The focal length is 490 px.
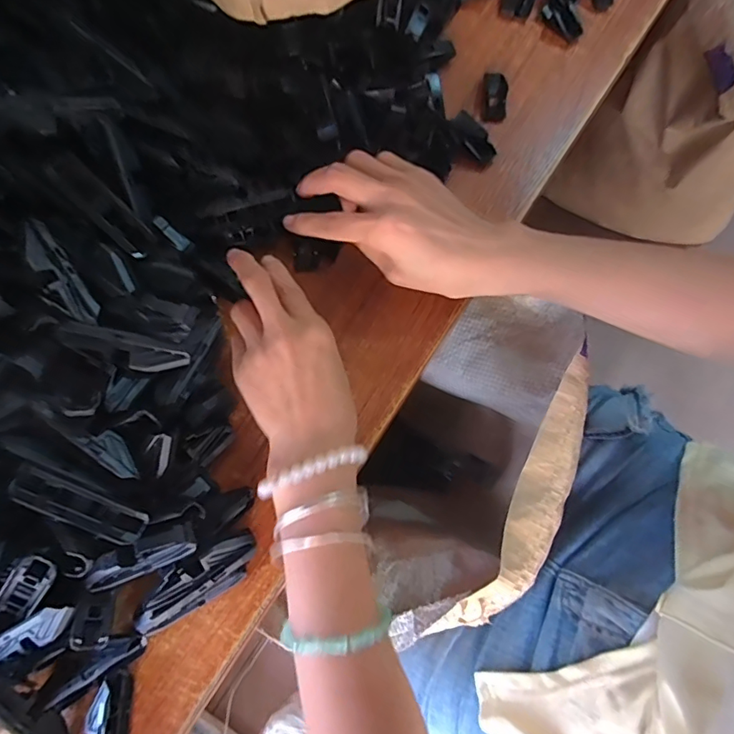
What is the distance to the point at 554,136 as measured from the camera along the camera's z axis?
1.321ft

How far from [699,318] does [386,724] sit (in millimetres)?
304

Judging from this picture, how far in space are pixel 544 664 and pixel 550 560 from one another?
81 mm

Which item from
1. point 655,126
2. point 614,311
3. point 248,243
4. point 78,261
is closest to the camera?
point 78,261

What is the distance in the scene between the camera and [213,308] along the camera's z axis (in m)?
0.344

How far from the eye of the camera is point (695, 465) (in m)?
0.414

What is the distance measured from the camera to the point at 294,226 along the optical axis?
0.336m

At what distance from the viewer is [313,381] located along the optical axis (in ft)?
0.954

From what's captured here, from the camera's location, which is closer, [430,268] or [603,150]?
[430,268]

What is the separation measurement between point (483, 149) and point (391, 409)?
0.708 ft

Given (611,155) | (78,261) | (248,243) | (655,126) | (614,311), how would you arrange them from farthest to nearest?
(611,155) → (655,126) → (248,243) → (614,311) → (78,261)

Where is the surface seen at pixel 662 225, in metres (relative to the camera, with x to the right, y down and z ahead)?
(0.518, -0.247, 0.867)

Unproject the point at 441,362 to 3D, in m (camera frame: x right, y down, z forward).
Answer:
(0.077, -0.005, 0.509)

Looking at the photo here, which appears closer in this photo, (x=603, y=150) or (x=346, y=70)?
(x=346, y=70)

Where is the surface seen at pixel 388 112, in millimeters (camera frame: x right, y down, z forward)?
(16, -186, 363)

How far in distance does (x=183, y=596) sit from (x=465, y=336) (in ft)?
1.107

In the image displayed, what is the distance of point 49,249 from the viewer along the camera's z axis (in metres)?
0.294

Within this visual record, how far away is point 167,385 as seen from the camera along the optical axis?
0.318m

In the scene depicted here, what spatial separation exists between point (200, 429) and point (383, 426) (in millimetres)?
125

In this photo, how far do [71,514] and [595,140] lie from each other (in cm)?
82.2

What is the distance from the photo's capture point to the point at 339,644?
0.249m

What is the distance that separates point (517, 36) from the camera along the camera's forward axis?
420 mm
